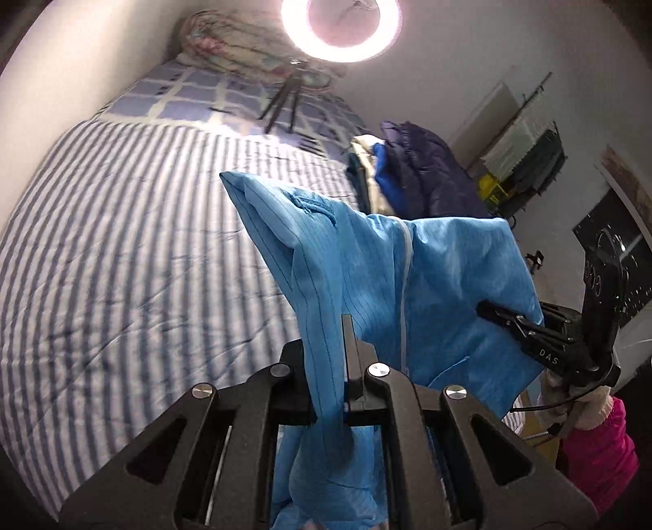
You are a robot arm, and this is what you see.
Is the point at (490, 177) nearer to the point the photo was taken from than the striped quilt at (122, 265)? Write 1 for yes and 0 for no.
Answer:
0
